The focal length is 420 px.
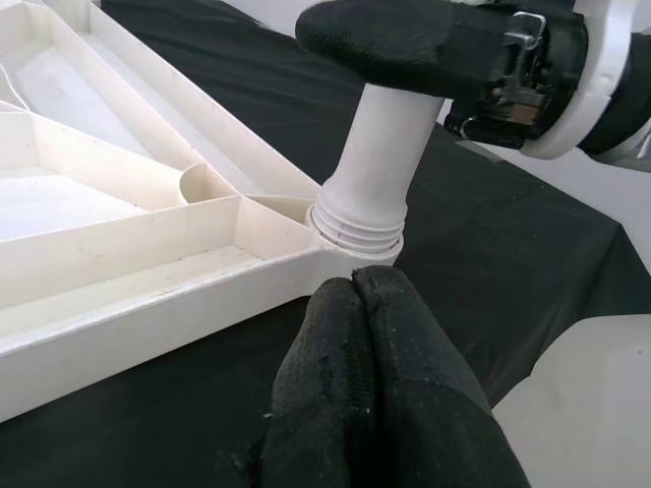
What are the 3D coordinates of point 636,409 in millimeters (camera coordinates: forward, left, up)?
(492, -382, -197)

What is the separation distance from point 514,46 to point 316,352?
0.14 metres

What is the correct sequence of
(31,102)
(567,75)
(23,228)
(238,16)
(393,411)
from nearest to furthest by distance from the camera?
1. (393,411)
2. (567,75)
3. (23,228)
4. (31,102)
5. (238,16)

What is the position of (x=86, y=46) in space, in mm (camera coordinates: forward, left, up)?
(358, 205, 176)

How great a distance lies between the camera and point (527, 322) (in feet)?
0.93

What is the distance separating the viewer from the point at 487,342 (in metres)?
0.25

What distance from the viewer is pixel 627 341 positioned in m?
0.48

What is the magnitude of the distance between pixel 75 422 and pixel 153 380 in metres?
0.03

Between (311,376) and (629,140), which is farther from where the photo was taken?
(629,140)

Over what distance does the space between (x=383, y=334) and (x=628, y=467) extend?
0.64 metres

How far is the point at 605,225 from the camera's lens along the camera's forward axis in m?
0.44

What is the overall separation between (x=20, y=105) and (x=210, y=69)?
261mm

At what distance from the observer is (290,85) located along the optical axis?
52.3 centimetres

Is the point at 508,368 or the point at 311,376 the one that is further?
the point at 508,368

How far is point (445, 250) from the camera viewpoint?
0.31 m

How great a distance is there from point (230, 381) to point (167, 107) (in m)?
0.27

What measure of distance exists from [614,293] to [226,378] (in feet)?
1.52

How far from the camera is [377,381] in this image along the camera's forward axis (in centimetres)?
6.6

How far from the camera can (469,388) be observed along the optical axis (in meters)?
0.06

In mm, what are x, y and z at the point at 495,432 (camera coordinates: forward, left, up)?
(58, -25, -26)

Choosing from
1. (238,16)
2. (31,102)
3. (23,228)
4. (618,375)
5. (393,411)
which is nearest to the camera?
(393,411)

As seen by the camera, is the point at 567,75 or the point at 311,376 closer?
the point at 311,376

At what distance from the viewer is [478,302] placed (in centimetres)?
26.7
